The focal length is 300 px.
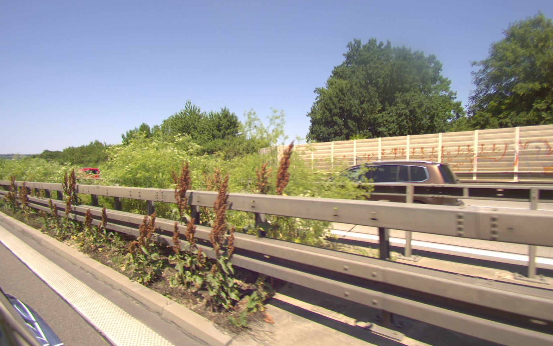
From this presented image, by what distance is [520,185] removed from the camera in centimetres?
358

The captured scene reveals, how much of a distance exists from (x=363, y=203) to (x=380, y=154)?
70.4 ft

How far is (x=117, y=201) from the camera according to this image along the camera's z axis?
791 cm

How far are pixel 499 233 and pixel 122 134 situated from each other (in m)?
79.0

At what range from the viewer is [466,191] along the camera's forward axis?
160 inches

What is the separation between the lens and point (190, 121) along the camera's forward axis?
54159mm

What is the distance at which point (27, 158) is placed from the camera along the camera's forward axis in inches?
677

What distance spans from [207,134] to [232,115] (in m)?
5.32

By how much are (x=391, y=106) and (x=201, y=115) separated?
107ft

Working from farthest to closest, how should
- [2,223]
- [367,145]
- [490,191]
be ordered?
[367,145], [2,223], [490,191]

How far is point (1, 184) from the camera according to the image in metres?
13.5

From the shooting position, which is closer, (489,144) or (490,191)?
(490,191)

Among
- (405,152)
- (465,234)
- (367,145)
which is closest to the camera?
(465,234)

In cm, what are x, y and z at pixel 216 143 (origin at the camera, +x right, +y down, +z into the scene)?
(-920, -435, 4548)

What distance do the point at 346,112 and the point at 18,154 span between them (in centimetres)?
3133

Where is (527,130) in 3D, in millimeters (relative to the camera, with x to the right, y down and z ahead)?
(14291, -2372, 17297)

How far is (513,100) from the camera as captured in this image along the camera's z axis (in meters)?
23.5

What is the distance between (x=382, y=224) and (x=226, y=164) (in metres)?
3.30

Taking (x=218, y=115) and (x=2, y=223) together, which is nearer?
(x=2, y=223)

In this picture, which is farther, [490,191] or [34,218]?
[34,218]

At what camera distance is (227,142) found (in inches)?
1765

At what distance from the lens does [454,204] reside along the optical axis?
81.6 inches

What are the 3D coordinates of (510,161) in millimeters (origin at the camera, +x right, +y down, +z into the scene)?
(13730, -637, 17816)
